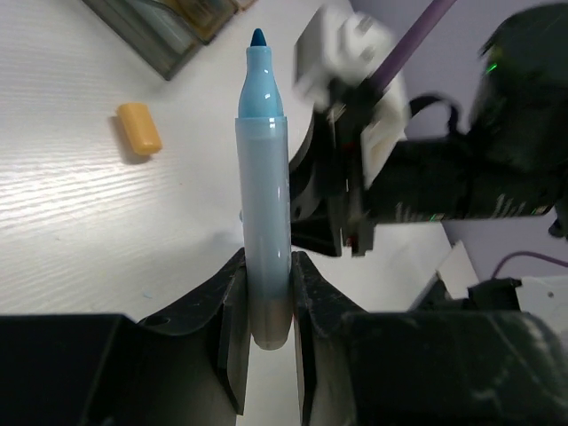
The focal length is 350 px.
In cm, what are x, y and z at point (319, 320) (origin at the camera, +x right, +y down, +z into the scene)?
(0.3, 1.0, 3.4)

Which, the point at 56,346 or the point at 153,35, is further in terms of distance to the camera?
the point at 153,35

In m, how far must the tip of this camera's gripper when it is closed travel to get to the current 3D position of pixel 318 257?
0.26

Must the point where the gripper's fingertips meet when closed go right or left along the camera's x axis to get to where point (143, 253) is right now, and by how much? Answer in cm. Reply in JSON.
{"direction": "left", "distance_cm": 10.0}

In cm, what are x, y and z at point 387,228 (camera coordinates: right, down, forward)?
(15.9, 1.6, 54.8)

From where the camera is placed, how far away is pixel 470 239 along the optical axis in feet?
2.50

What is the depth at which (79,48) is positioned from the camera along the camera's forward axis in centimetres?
26.8

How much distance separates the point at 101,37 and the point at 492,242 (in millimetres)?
773

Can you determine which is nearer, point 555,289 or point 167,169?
point 167,169

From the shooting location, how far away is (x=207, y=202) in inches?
12.32

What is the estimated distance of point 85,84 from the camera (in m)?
0.26

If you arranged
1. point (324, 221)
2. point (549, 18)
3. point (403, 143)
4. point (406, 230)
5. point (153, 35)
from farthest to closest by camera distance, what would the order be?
point (406, 230) → point (153, 35) → point (324, 221) → point (403, 143) → point (549, 18)

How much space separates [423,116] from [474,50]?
15.1 centimetres

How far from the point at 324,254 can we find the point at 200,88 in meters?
0.21

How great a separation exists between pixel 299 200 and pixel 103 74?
7.65 inches

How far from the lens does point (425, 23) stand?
0.13 metres

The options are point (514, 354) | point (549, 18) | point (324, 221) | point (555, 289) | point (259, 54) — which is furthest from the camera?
point (555, 289)

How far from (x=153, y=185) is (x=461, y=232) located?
2.300 feet

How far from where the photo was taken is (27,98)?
23.1cm

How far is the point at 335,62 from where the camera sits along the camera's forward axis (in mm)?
141

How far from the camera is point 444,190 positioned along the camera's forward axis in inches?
7.93

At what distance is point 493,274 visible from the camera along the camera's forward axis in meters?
0.75

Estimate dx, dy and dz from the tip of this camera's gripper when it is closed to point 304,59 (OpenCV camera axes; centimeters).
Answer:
(1.4, -8.9, 0.8)

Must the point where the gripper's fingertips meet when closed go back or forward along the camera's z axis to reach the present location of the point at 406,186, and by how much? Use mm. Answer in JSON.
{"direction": "forward", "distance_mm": 55}

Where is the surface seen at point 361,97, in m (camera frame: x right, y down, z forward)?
(0.032, -0.052, 0.149)

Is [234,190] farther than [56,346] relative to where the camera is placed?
Yes

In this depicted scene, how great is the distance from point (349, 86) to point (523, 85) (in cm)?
7.0
